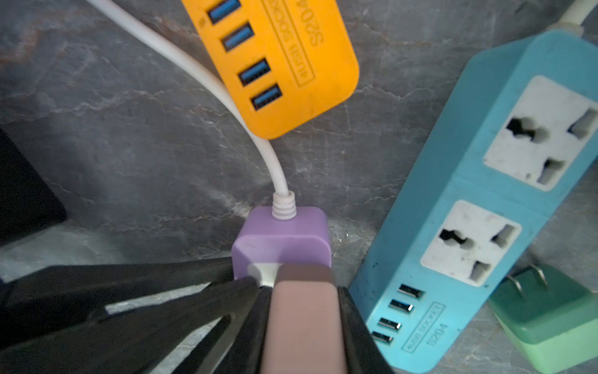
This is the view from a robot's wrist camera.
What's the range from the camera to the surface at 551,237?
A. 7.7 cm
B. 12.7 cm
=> B
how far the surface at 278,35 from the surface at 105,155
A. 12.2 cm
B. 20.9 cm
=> A
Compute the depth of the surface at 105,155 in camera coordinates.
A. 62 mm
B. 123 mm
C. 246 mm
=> B
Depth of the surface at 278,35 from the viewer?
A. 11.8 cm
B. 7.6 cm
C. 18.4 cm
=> B
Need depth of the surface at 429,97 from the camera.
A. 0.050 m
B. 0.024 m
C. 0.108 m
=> C
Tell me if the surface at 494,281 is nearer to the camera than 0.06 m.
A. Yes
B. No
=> B
